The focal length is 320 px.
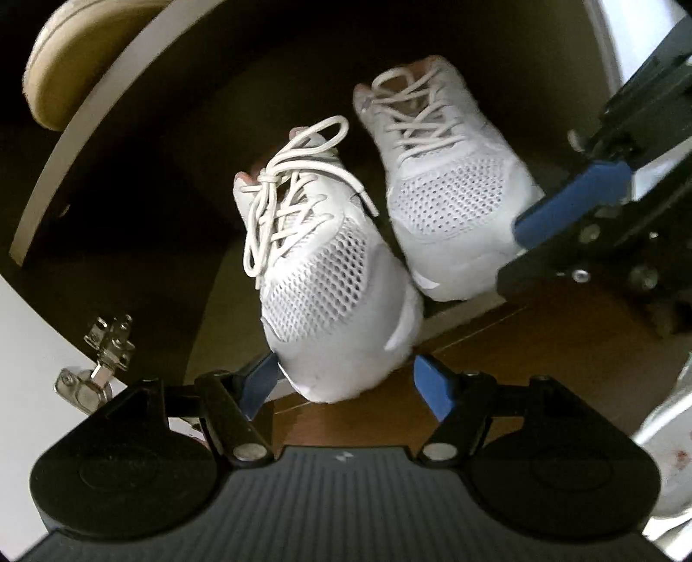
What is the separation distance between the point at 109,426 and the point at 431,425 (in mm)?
258

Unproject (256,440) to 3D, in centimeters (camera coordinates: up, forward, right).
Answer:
(-3.5, 6.6, -2.0)

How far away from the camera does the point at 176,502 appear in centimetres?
4.2

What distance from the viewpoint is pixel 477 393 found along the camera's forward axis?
0.287 ft

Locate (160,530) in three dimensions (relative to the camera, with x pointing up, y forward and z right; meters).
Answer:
(-0.040, 0.035, -0.030)

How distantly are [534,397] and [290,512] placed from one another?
7.2 centimetres

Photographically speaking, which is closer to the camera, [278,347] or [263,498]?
[263,498]

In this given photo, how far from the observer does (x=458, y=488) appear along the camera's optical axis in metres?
0.05

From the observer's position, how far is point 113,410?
0.07 metres

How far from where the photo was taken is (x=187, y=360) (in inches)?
11.77

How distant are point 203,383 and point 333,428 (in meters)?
0.25

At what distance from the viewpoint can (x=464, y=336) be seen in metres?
0.29

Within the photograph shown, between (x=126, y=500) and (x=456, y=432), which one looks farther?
(x=456, y=432)

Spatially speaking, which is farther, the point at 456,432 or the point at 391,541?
the point at 456,432

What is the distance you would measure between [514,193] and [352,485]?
5.19 inches

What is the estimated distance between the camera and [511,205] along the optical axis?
0.12 metres

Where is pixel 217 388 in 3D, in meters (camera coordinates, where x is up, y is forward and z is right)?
(-0.031, 0.092, -0.040)

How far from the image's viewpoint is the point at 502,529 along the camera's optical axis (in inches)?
1.44

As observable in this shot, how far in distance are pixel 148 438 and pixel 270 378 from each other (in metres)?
0.08

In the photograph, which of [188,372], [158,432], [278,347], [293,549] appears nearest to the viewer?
[293,549]

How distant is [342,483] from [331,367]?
0.300 feet

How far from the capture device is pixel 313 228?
0.15m

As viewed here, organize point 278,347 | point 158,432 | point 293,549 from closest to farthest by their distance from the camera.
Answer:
point 293,549 → point 158,432 → point 278,347
